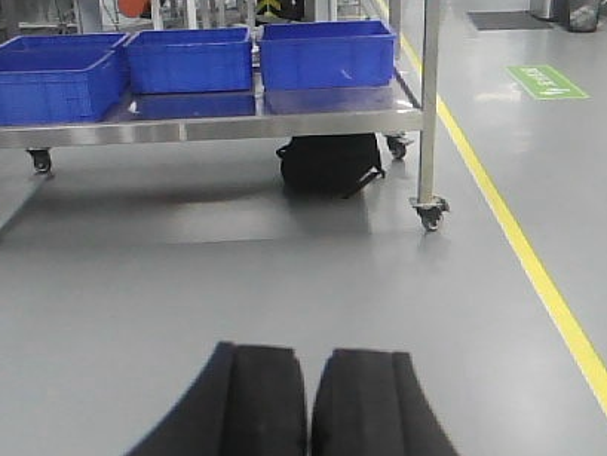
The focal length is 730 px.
What's the straight distance from the surface at [132, 372] over to the surface at [444, 278]?
About 87 centimetres.
distance camera the surface at [201, 85]
About 246 centimetres.
Is the distance from the camera to the surface at [471, 278] smaller than the distance from the camera to the surface at [132, 372]?
Nope.
in the picture how much farther away the surface at [43, 223] is than the surface at [444, 278]
About 40 centimetres.
Let me know the depth of the surface at [373, 88].
About 244 centimetres.
Let me know whether the surface at [542, 317] is farther from the camera than 300 centimetres.
Nope.
Taking depth into account, what's the distance between the surface at [542, 317] and the surface at [43, 223]?
About 158 centimetres.
